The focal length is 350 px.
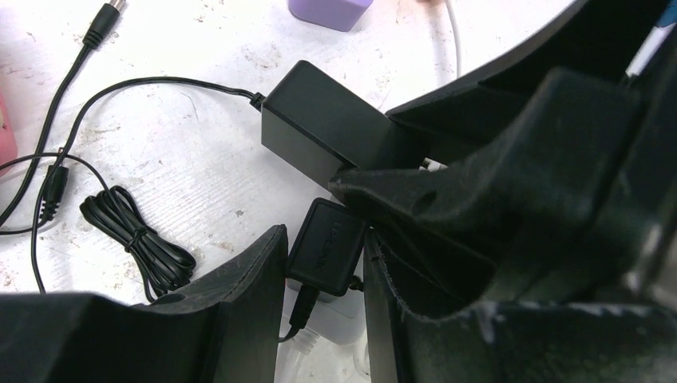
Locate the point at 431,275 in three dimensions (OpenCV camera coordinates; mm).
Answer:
(31, 26, 114)

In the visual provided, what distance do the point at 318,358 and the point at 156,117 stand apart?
170 mm

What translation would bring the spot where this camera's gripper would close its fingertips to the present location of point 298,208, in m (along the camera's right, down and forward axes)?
(-0.018, -0.009, 0.067)

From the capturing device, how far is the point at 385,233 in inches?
5.32

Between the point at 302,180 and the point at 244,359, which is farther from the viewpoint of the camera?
the point at 302,180

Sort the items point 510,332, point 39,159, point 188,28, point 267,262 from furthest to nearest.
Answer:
point 188,28
point 39,159
point 267,262
point 510,332

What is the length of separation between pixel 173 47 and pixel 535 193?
8.72 inches

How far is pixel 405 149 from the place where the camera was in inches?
5.87

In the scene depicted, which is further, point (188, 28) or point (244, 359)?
point (188, 28)

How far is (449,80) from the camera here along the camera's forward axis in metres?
0.28

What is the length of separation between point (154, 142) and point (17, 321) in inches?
7.11

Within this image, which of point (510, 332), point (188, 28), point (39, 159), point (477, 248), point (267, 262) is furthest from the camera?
point (188, 28)

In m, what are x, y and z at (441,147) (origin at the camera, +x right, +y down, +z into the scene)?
(0.045, -0.021, 0.147)

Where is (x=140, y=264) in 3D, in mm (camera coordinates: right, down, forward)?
(-98, 34, 171)

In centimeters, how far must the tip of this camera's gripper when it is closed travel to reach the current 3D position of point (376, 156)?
4.0

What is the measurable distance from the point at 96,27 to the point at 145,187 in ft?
0.30

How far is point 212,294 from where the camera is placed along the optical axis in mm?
77

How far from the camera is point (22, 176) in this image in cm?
16.8

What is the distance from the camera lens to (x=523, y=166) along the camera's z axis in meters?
0.04

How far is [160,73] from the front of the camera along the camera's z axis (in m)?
0.20

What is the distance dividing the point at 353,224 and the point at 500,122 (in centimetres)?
6.6

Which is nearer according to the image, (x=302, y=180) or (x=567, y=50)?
(x=567, y=50)

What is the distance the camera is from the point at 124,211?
17.2cm

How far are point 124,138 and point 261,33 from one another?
108 mm

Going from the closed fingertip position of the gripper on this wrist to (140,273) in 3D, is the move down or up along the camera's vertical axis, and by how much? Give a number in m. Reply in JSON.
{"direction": "down", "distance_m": 0.024}

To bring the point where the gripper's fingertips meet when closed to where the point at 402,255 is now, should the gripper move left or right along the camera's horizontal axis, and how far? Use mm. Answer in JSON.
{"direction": "right", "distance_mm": 29}

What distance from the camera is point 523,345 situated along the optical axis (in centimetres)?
3.1
